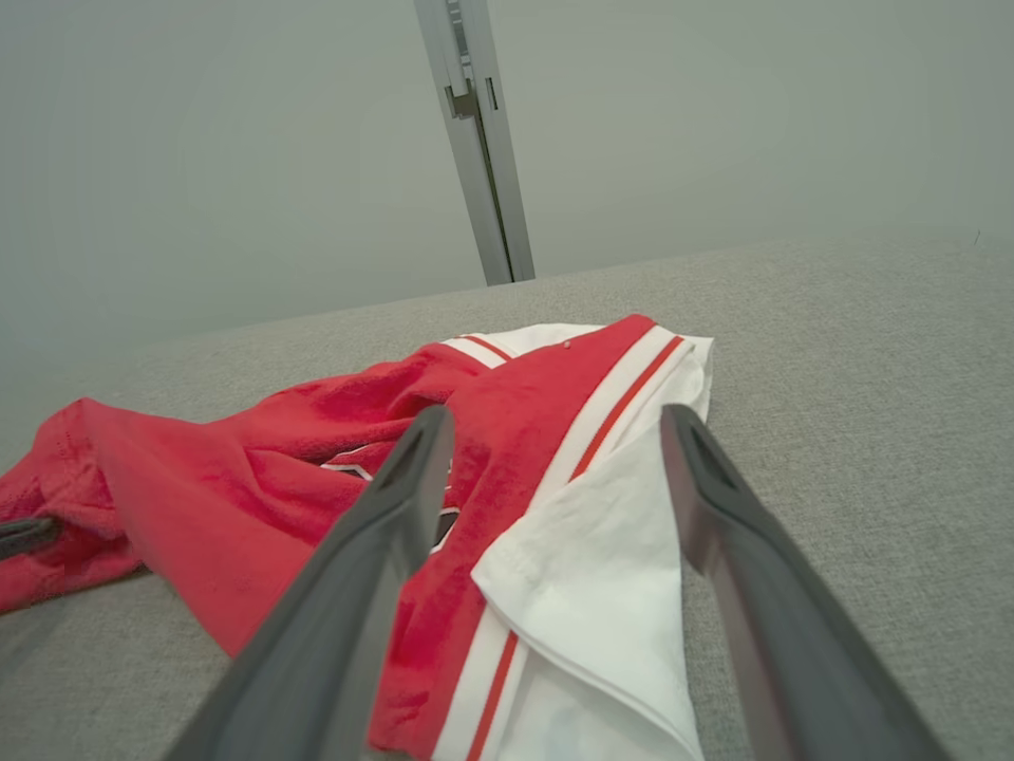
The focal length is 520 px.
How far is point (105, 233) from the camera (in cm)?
71.5
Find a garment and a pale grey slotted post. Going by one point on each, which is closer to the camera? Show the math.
Garment: at (534, 651), depth ≈ 16.8 cm
Pale grey slotted post: at (459, 70), depth ≈ 60.9 cm
Depths: 16.8 < 60.9
Closer to the camera: garment
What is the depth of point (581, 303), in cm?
38.3
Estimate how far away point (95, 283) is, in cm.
75.9
